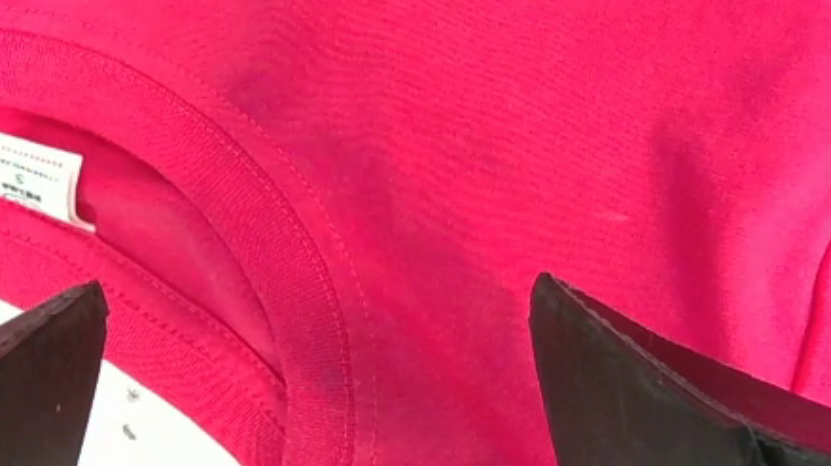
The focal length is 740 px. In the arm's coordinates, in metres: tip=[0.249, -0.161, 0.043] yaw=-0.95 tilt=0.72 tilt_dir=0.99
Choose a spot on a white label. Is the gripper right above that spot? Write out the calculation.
White label: at (33, 177)
Where the gripper would land: (353, 260)
Gap right in the image: about -0.082 m
Gap up in the image: about 0.017 m
Image right, in the arm's axes = (cos(yaw), sin(yaw)) = (cos(-0.95), sin(-0.95)) = (0.582, -0.813)
Image up, in the arm's axes = (-sin(yaw), cos(yaw)) = (0.813, 0.582)
Move = gap right * image right + gap up * image up = -0.082 * (0.582, -0.813) + 0.017 * (0.813, 0.582) = (-0.034, 0.077) m
Target = tip + move = (0.249, -0.161) + (-0.034, 0.077) = (0.215, -0.084) m
Length of the move = sqrt((-0.034)^2 + 0.077^2) = 0.084 m
Lined up (within 0.02 m)? 0.084 >= 0.02, so no
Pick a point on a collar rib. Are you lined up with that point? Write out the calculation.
Collar rib: at (309, 319)
Where the gripper would land: (353, 260)
Gap right in the image: about -0.012 m
Gap up in the image: about -0.016 m
Image right, in the arm's axes = (cos(yaw), sin(yaw)) = (cos(-0.95), sin(-0.95)) = (0.582, -0.813)
Image up, in the arm's axes = (-sin(yaw), cos(yaw)) = (0.813, 0.582)
Move = gap right * image right + gap up * image up = -0.012 * (0.582, -0.813) + (-0.016) * (0.813, 0.582) = (-0.020, 0.000) m
Target = tip + move = (0.249, -0.161) + (-0.020, 0.000) = (0.229, -0.161) m
Length of the move = sqrt((-0.020)^2 + 0.000^2) = 0.02000 m
Lined up (within 0.02 m)? 0.02000 >= 0.02, so no
